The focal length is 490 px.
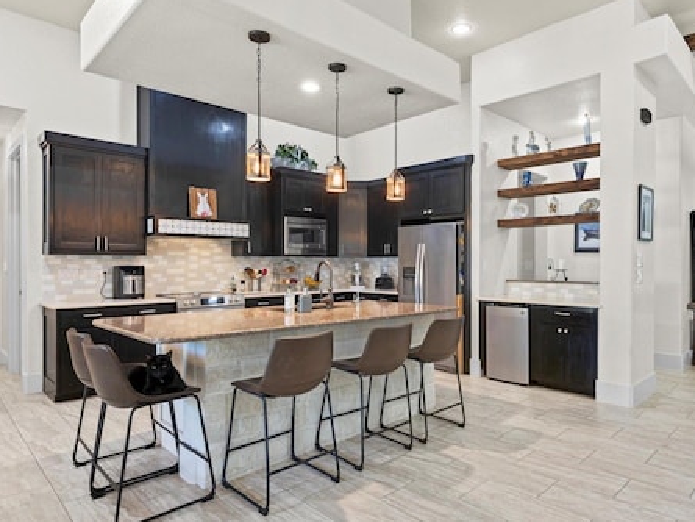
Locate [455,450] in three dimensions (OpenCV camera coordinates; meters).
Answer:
(0.73, 1.28, 3.21)

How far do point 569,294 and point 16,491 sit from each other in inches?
180

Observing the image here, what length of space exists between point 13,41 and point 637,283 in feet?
20.5

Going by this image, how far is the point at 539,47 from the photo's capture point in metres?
4.71

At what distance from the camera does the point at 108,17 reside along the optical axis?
3307mm

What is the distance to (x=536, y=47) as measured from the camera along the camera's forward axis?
4.73 m

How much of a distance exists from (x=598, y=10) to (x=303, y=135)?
4119mm

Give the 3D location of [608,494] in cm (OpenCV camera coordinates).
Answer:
(144, 129, 256)

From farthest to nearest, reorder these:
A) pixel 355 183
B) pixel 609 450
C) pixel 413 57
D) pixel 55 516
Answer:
pixel 355 183 > pixel 413 57 > pixel 609 450 > pixel 55 516

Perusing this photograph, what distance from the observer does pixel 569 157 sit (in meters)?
4.71

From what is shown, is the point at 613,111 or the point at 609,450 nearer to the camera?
the point at 609,450

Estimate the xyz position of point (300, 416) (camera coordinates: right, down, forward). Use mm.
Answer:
(-300, 1029, 3264)

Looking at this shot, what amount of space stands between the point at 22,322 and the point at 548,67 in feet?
19.2

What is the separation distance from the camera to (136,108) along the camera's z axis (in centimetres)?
549

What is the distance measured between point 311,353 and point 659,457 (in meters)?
2.40

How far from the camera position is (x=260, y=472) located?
9.87 ft

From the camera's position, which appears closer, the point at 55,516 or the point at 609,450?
the point at 55,516

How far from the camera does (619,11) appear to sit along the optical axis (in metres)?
4.10

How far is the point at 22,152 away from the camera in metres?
5.15

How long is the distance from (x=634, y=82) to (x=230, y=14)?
337 cm

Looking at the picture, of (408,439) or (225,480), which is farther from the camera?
(408,439)

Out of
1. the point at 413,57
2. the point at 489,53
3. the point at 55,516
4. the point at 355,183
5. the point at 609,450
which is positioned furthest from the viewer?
the point at 355,183

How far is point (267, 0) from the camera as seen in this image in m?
3.00
